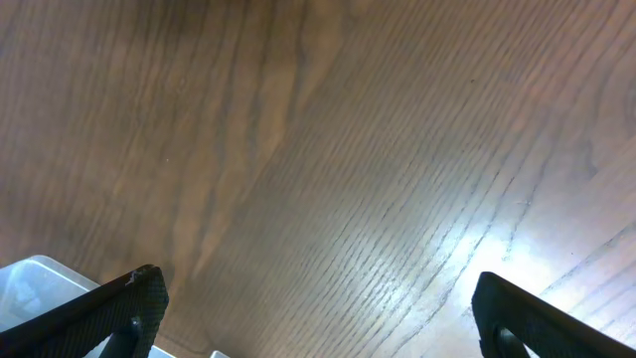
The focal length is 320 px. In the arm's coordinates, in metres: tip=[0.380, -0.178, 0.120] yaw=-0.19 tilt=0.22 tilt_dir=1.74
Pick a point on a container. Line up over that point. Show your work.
Container: at (29, 283)
Where the gripper would land: (330, 188)
Gap right in the picture ≈ -0.246 m
Gap up in the picture ≈ -0.090 m
Picture right, in the arm's axes = (cos(yaw), sin(yaw)) = (cos(-0.19), sin(-0.19)) = (0.982, -0.189)
Picture up, in the arm's axes = (-sin(yaw), cos(yaw)) = (0.189, 0.982)
Move = gap right × picture right + gap up × picture up = -0.246 × (0.982, -0.189) + (-0.090) × (0.189, 0.982) = (-0.259, -0.042) m
New position = tip + move = (0.380, -0.178) + (-0.259, -0.042) = (0.121, -0.220) m
Length of the move = √((-0.259)² + (-0.042)²) = 0.262 m
Lined up before moving (within 0.02 m)? 0.262 ≥ 0.02, so no
